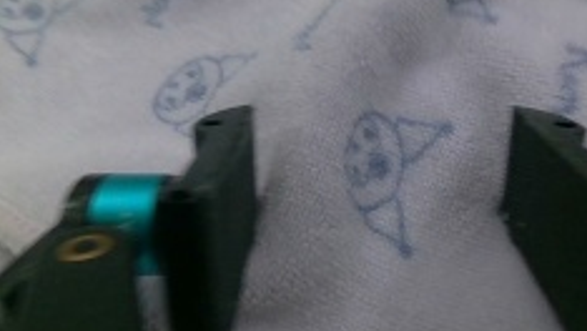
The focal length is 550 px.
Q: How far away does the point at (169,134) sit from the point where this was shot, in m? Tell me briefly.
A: The depth of the point at (169,134) is 0.120 meters.
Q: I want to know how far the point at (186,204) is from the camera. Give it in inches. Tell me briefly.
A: The depth of the point at (186,204) is 2.9 inches.
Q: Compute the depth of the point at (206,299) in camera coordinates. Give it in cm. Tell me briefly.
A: The point at (206,299) is at a depth of 7.7 centimeters.
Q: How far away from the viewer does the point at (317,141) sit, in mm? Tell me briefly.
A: The point at (317,141) is at a depth of 114 millimeters.
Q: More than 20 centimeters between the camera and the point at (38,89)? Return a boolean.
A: False
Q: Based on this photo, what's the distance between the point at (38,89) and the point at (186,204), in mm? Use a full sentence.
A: A straight line from the point at (38,89) to the point at (186,204) would be 77 millimeters long.
